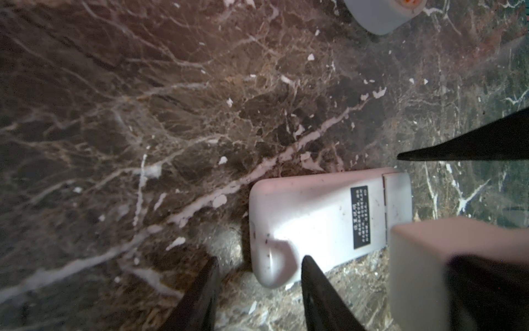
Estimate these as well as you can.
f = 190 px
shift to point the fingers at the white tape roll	Right by 10.0 centimeters; up by 11.7 centimeters.
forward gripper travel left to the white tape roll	11.8 centimeters.
